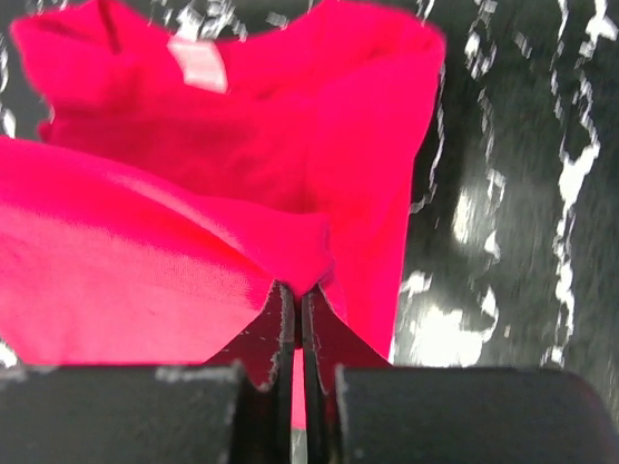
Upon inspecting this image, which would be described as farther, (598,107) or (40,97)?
(40,97)

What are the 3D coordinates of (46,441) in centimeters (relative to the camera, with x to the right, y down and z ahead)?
(-1.9, 1.5, 3.1)

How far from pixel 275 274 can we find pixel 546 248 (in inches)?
6.35

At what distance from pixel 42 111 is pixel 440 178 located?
10.76 inches

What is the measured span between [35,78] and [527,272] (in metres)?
0.310

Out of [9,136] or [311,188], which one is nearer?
[311,188]

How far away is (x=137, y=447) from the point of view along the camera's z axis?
0.030m

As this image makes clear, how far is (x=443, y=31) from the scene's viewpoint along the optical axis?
225mm

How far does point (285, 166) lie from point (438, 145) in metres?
0.084

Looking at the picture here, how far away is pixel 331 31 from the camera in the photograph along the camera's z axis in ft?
0.754

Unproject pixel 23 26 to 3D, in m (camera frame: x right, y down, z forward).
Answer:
(-0.172, -0.124, 0.258)

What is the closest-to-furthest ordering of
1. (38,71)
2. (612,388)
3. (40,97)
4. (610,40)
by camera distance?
1. (610,40)
2. (612,388)
3. (38,71)
4. (40,97)

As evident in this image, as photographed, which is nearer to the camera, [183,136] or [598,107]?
[598,107]

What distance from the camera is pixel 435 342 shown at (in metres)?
0.258

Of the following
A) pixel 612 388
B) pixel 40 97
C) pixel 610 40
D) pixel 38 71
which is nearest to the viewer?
pixel 610 40

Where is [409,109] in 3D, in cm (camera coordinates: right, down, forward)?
(4.9, -6.0, 21.4)

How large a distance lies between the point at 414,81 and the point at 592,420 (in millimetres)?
201

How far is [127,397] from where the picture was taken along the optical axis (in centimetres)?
3.3

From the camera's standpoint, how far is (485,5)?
218 millimetres

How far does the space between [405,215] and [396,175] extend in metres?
0.024

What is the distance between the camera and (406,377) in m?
0.034

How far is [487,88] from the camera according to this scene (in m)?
0.225

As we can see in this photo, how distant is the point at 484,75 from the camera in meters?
0.224
